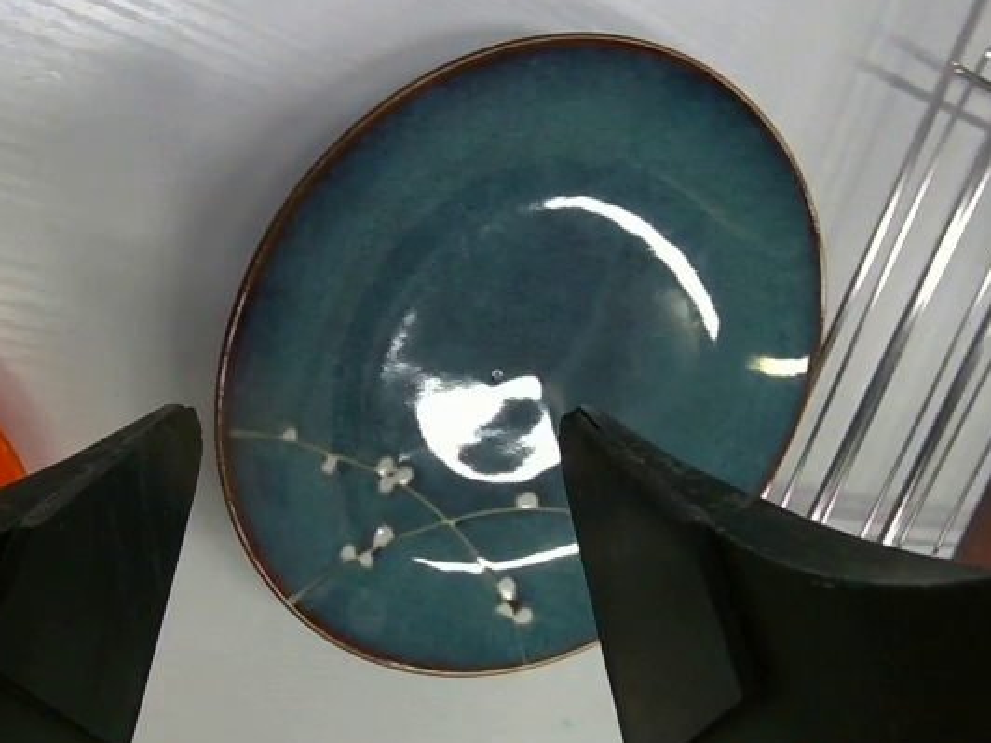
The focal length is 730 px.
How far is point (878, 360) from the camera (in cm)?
31.9
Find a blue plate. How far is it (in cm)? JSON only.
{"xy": [570, 220], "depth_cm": 23.5}
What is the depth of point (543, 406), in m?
0.257
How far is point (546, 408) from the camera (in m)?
0.257
